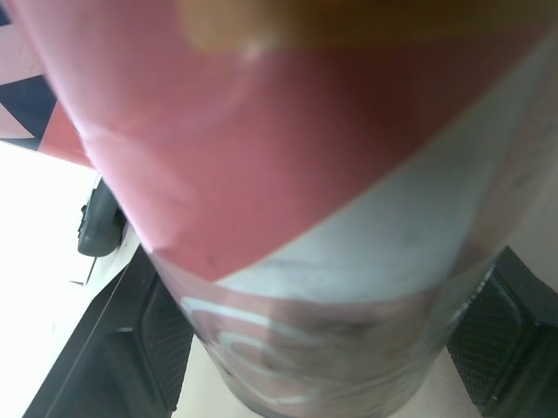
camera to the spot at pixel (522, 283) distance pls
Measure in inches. 2.4 inches
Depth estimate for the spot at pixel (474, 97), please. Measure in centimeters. 4.2 centimeters
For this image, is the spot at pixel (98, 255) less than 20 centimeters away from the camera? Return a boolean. false
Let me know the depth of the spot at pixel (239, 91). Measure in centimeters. 4.0 centimeters
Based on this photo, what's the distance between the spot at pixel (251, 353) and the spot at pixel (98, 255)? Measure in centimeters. 35.2 centimeters
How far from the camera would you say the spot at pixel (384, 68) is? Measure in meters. 0.038 meters
